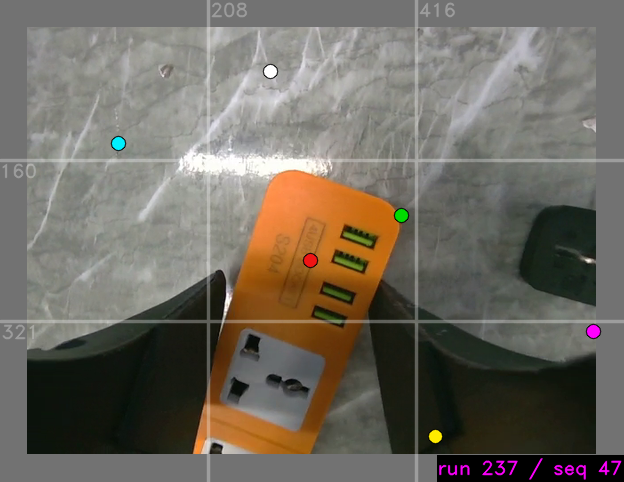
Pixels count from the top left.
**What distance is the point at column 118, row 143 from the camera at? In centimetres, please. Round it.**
roughly 16 centimeters

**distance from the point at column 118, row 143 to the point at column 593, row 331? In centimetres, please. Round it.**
roughly 23 centimeters

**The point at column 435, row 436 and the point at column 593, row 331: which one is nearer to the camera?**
the point at column 435, row 436

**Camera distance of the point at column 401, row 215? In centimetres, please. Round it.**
roughly 15 centimeters

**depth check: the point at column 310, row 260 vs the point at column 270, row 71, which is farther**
the point at column 270, row 71

